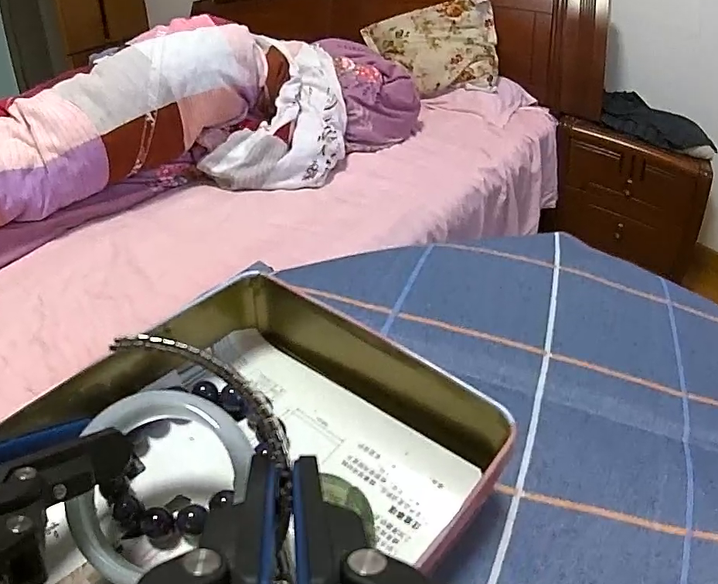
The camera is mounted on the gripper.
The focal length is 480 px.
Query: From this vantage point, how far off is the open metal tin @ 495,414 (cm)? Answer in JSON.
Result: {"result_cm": 17.0}
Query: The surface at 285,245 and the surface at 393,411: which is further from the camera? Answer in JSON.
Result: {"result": "surface at 285,245"}
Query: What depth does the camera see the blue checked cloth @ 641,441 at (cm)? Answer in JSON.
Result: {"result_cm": 20.4}
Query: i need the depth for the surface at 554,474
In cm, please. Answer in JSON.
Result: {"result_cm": 19.3}
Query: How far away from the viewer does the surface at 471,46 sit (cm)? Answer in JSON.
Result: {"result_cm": 139.7}
